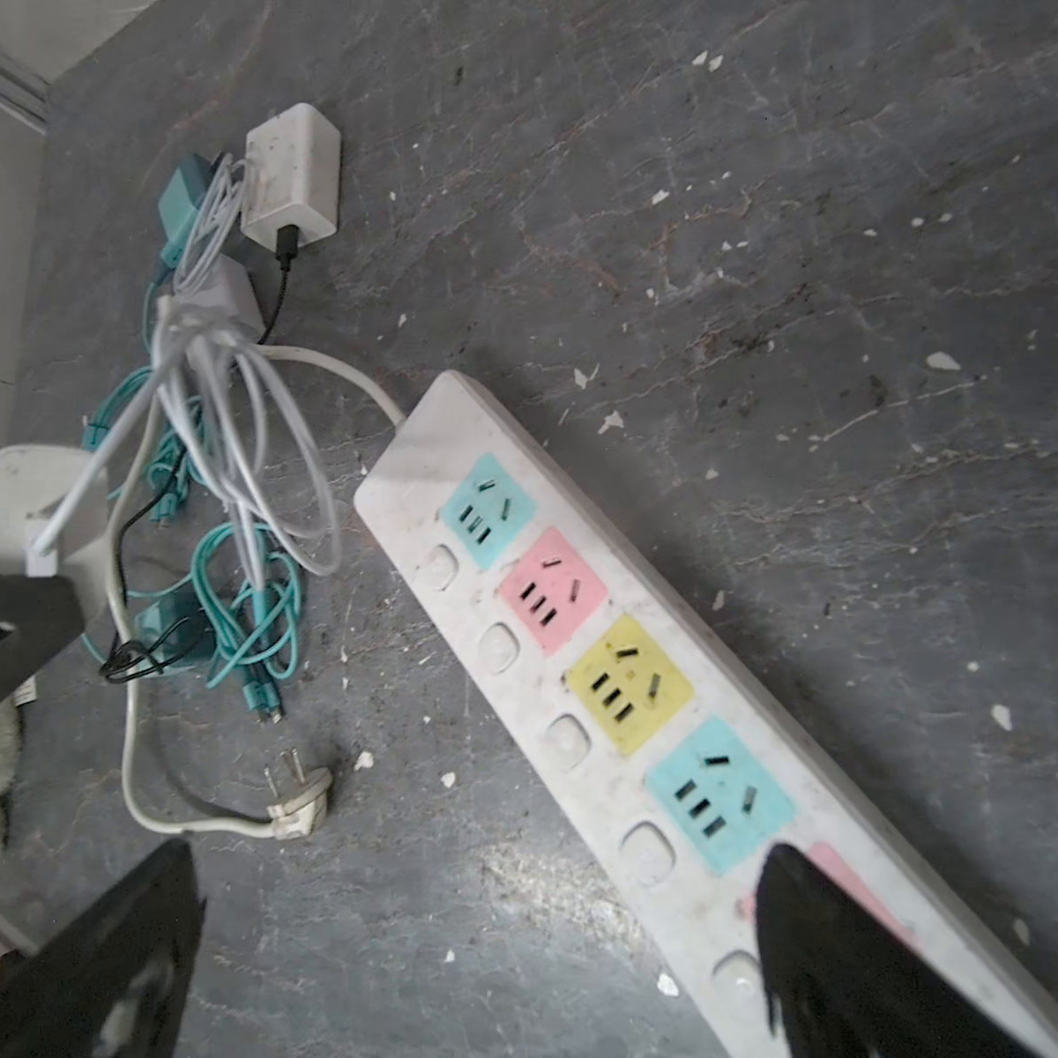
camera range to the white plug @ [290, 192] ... 32.6 centimeters
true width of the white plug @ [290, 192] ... 5.5 centimeters
